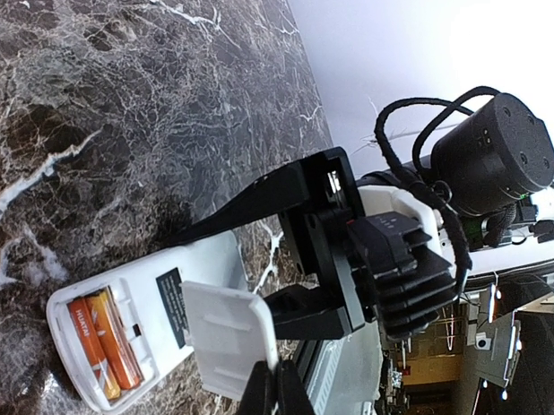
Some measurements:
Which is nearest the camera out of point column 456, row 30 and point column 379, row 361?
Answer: point column 456, row 30
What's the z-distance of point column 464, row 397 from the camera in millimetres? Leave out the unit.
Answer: 3495
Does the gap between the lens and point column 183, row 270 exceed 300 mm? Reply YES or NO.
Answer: NO
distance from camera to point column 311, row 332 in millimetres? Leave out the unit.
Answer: 159
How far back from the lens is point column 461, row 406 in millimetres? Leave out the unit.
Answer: 3529
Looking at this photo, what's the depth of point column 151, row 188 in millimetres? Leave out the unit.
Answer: 159
